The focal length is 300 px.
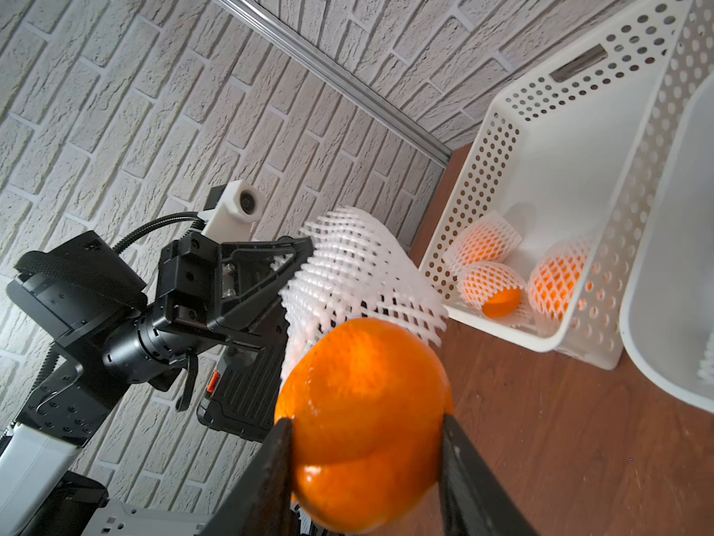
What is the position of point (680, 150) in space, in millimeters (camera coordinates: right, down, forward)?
(235, -79, 208)

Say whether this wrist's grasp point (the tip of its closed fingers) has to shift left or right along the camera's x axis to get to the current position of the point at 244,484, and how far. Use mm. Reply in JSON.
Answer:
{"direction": "left", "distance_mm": 29}

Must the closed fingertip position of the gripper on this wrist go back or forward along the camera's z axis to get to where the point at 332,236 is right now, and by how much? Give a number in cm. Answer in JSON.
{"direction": "forward", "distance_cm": 14.1}

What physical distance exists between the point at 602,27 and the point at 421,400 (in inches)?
17.03

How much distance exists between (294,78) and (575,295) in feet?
2.304

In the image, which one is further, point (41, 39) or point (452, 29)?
point (41, 39)

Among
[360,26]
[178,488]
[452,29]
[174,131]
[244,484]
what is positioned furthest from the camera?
[178,488]

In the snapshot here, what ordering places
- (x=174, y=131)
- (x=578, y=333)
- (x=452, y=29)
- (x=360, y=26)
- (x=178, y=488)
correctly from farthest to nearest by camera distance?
(x=178, y=488)
(x=174, y=131)
(x=360, y=26)
(x=452, y=29)
(x=578, y=333)

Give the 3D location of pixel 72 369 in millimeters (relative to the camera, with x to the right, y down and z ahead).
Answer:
(-228, 76, 251)

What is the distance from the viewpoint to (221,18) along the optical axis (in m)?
0.642

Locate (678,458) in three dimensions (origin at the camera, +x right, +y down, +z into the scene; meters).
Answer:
(0.213, 0.118, 0.193)

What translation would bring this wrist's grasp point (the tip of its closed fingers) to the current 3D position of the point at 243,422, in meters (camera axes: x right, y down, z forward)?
(-0.216, 0.221, 0.482)

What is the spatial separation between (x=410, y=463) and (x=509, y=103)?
0.510 metres

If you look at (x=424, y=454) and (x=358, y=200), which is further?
(x=358, y=200)

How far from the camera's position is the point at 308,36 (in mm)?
658

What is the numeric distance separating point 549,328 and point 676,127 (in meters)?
0.182

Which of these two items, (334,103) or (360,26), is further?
(334,103)

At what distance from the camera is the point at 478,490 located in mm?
65

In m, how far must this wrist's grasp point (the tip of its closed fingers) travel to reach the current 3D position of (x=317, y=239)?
0.169

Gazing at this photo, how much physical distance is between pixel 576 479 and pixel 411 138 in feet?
2.281

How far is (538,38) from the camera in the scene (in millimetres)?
419

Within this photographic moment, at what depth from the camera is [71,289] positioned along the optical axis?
0.762 ft

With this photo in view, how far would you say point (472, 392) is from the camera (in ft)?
1.222

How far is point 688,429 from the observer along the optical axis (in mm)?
194

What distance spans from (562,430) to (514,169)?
1.160 feet

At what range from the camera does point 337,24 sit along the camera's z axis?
1.932ft

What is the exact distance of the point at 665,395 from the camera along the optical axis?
0.210m
